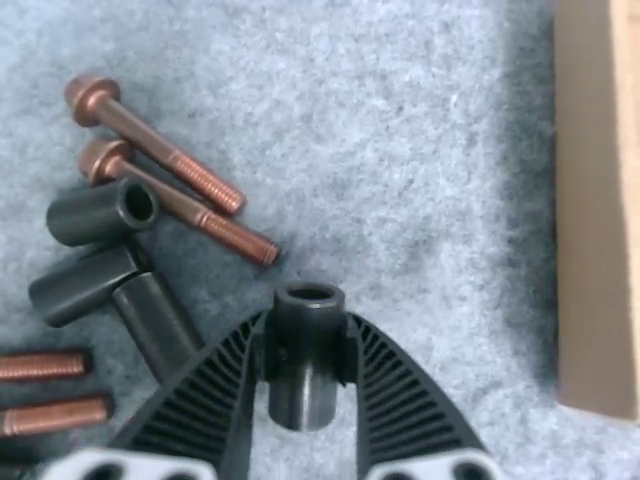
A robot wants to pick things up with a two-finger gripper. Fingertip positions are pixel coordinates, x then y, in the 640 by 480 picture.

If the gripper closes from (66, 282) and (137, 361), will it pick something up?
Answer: No

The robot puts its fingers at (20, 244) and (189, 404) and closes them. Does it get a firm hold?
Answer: Yes

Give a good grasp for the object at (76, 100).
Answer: [[13, 332], [213, 136]]

